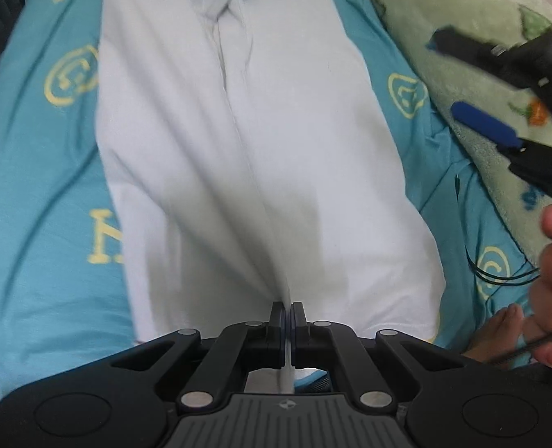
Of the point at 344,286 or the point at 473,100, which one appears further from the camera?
the point at 473,100

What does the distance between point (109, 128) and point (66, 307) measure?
0.504ft

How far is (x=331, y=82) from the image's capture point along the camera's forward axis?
0.29 metres

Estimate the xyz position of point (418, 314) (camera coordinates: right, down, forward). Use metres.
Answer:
(0.139, 0.087, 0.266)

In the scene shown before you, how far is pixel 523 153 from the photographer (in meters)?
0.15

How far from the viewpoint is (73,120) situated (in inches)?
8.93

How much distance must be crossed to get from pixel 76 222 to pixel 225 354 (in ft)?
0.68

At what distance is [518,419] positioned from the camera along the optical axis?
0.04 meters

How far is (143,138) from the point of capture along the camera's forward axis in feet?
0.72

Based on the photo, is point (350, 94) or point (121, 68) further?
point (350, 94)

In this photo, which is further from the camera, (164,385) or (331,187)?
(331,187)

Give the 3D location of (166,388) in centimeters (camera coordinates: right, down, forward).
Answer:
(-2.9, 4.2, 6.7)

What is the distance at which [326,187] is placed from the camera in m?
0.27

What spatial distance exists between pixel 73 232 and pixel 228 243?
5.40 inches

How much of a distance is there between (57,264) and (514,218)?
1.705 feet

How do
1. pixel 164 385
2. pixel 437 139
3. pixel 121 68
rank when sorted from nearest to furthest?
pixel 164 385, pixel 121 68, pixel 437 139

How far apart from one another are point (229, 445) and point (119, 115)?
258 millimetres

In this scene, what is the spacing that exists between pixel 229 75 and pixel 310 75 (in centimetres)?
8.7

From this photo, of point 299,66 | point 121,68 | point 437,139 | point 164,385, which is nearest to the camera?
point 164,385

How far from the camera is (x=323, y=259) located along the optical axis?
10.08 inches

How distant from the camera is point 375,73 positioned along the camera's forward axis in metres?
0.33

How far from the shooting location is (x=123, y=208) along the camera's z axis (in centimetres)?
21.6

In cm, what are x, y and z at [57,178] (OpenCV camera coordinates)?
(-19.2, -4.2, 21.5)
